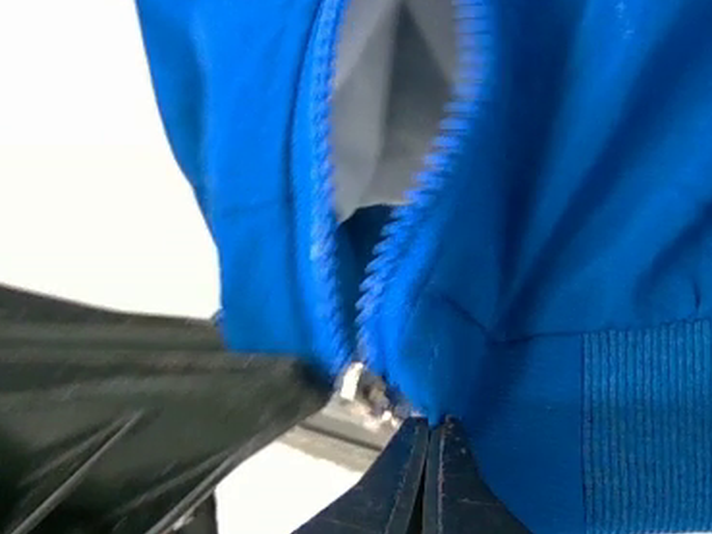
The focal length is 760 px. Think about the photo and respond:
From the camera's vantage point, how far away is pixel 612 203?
16.1 cm

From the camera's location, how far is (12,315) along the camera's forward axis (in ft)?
0.545

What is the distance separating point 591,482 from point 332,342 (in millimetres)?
62

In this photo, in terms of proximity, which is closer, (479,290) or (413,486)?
(413,486)

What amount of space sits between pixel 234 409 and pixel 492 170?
2.96 inches

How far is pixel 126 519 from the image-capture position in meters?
0.182

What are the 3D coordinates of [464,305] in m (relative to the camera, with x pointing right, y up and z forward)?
(0.023, -0.008, 0.161)

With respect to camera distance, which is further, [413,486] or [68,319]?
[68,319]

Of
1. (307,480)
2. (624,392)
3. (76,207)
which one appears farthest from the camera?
(76,207)

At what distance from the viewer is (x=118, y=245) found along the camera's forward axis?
377 millimetres

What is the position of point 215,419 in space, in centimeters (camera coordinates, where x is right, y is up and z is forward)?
(-2.9, -3.2, 16.2)

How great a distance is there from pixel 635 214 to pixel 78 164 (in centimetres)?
29.4

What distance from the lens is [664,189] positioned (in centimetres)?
15.7

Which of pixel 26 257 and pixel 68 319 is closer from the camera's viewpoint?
pixel 68 319

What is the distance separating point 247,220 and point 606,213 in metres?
0.076

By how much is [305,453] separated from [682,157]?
0.216m

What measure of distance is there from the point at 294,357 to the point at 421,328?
0.026 m

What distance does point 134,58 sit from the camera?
0.336 meters

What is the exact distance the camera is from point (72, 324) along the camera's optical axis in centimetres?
16.4

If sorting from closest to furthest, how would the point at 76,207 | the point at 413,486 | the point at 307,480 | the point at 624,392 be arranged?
the point at 413,486, the point at 624,392, the point at 307,480, the point at 76,207

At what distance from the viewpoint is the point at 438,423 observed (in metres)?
0.139

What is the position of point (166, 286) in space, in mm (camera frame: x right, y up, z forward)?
(-85, -10, 360)

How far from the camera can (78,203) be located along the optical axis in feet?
1.278
